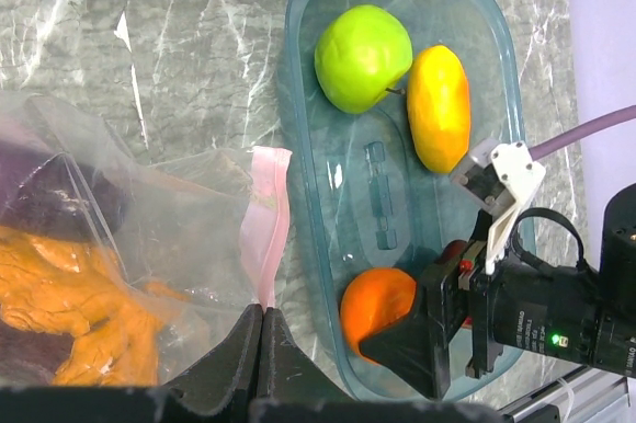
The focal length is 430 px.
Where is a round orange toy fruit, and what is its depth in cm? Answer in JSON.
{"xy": [378, 298], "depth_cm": 35.2}
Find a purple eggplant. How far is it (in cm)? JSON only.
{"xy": [3, 183], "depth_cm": 26.5}
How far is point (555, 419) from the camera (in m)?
0.561
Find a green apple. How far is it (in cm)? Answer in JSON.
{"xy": [364, 49], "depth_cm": 32.8}
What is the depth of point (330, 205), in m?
0.396
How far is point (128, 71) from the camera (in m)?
0.311
